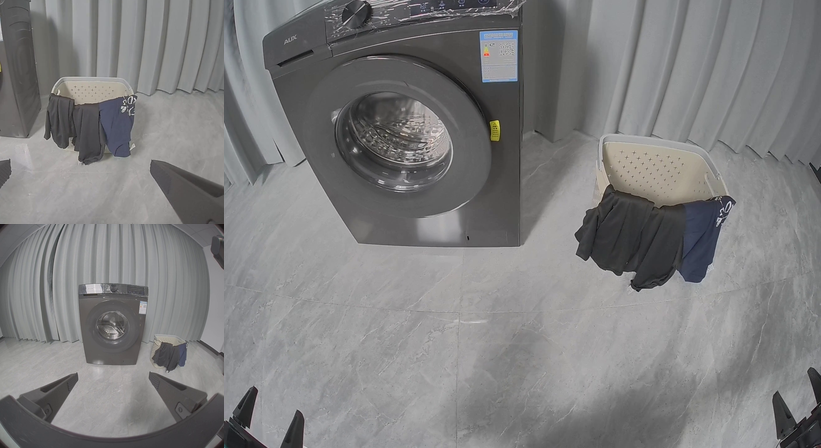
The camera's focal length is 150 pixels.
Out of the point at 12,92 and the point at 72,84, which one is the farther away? point at 72,84
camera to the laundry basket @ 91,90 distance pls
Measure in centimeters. 86.9
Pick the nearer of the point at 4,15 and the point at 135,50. point at 4,15
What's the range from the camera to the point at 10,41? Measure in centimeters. 54.5
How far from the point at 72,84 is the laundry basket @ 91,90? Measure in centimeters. 12.0
